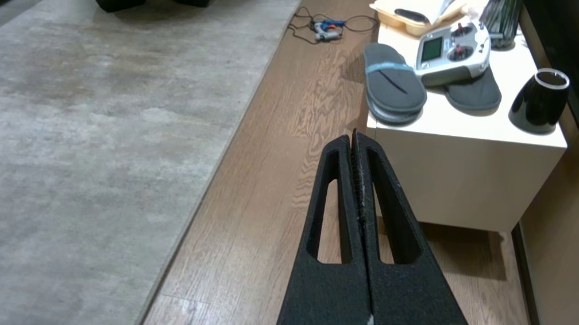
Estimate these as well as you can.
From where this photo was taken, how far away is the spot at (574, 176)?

702 mm

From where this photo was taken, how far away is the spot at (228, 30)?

1823 mm

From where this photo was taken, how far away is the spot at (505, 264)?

923 mm

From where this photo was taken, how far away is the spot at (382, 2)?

989 mm

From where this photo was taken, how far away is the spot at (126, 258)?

1011 mm

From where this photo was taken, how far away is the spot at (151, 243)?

1035 mm

